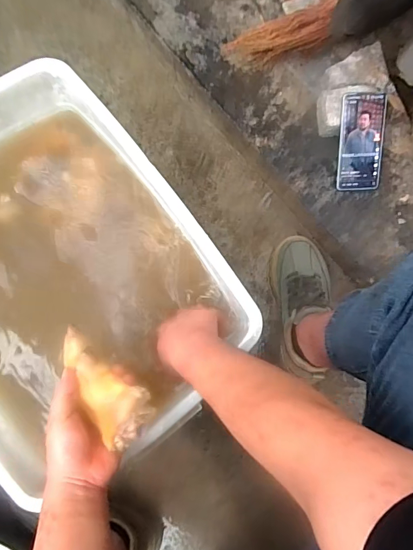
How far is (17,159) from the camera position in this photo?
0.618 metres

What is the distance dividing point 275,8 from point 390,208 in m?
0.445

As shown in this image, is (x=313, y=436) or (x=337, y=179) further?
(x=337, y=179)

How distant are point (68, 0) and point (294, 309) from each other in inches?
33.72

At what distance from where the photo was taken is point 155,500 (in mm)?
742

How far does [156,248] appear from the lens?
60.4 centimetres

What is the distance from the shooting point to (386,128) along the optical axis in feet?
2.432

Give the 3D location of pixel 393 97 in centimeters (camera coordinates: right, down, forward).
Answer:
(33.9, -32.1, 70.5)

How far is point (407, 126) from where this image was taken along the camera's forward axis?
0.749 m

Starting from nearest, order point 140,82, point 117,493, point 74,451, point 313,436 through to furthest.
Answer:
point 313,436 < point 74,451 < point 117,493 < point 140,82

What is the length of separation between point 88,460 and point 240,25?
0.807 m

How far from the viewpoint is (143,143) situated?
83.4 cm

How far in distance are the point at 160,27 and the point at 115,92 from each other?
160 mm

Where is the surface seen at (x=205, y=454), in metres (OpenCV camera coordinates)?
(-0.002, 0.350, 0.760)

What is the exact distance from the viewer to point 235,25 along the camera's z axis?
777 mm

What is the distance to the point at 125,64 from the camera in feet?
2.840

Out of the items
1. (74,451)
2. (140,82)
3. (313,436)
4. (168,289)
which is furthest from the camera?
(140,82)

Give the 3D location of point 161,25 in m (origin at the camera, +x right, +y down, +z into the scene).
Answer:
(-0.090, -0.498, 0.776)

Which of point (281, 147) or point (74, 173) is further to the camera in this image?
point (281, 147)

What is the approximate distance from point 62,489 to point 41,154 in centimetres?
48.7

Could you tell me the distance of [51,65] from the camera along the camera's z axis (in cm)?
54.0

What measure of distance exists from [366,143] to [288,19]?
0.252 m

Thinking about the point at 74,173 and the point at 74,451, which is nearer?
the point at 74,451
